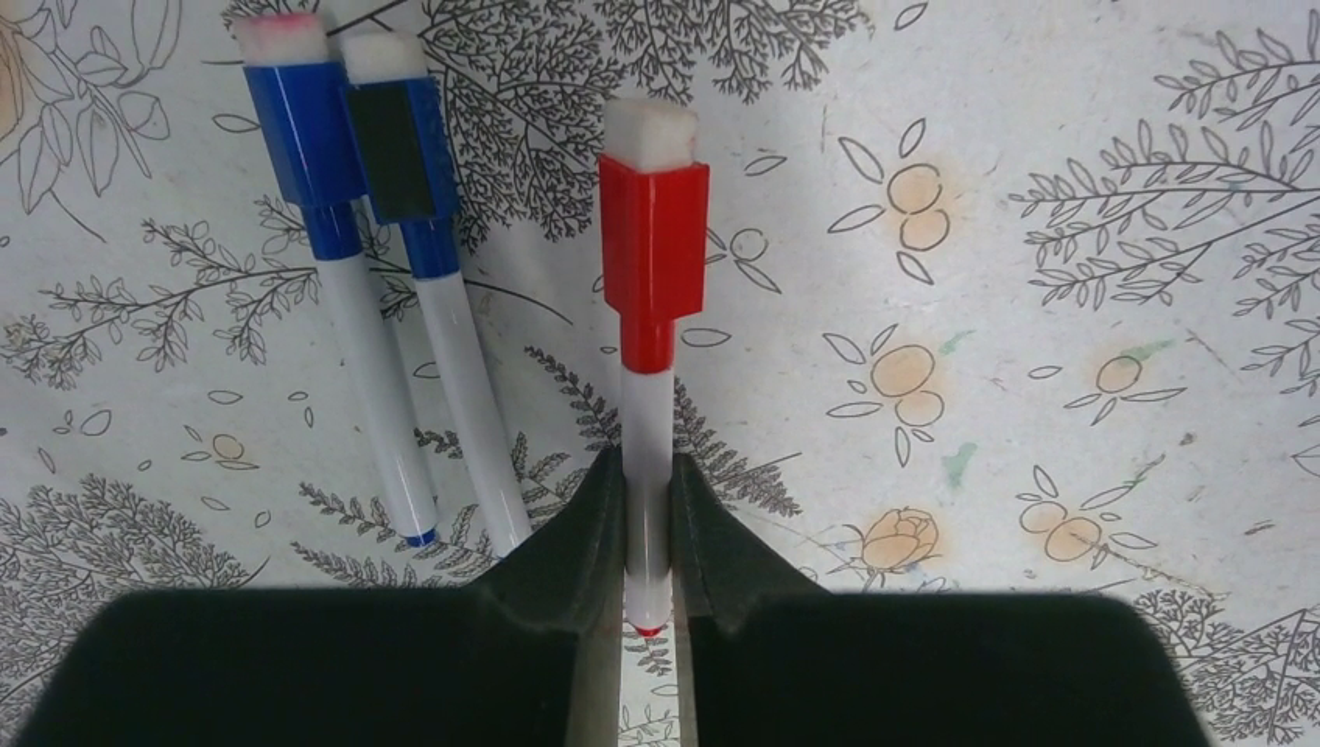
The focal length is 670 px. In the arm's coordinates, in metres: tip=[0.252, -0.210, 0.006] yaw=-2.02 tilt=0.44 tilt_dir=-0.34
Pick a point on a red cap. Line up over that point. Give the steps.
Red cap: at (652, 203)
Going straight down, the gripper lands at: (654, 459)
Gap right in the picture ~ 0.002 m
Gap up in the picture ~ 0.063 m
Picture right, in the arm's axes = (cos(yaw), sin(yaw)) = (cos(-2.02), sin(-2.02)) = (-0.434, -0.901)
Picture up, in the arm's axes = (-sin(yaw), cos(yaw)) = (0.901, -0.434)
Move = gap right * picture right + gap up * picture up = 0.002 * (-0.434, -0.901) + 0.063 * (0.901, -0.434) = (0.056, -0.029) m
New position = tip + move = (0.252, -0.210) + (0.056, -0.029) = (0.308, -0.239) m
Length of the move = sqrt(0.056**2 + (-0.029)**2) = 0.063 m
Lined up already (within 0.02 m)? 0.063 >= 0.02, so no
